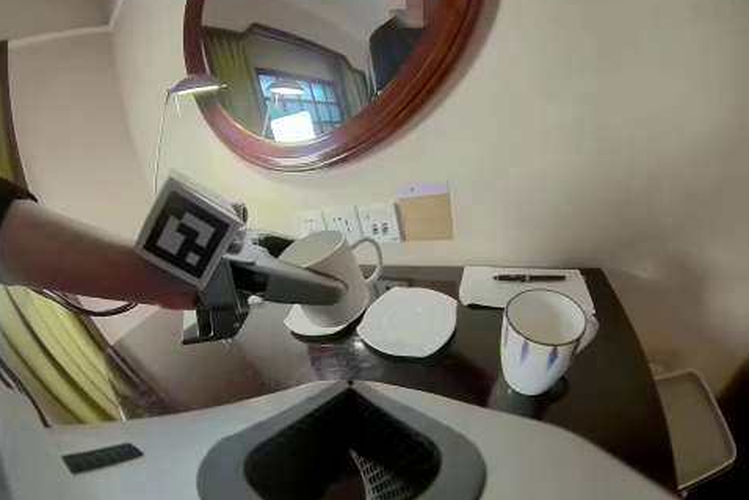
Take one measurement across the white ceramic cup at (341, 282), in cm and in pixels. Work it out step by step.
Physical span ≈ 10.6 cm
Endpoints: (320, 233), (357, 316)
Span in pixels = √((357 − 320)² + (316 − 233)²) = 91 px
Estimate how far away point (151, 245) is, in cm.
14.5
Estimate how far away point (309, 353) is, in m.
0.349
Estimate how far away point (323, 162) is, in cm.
47.6
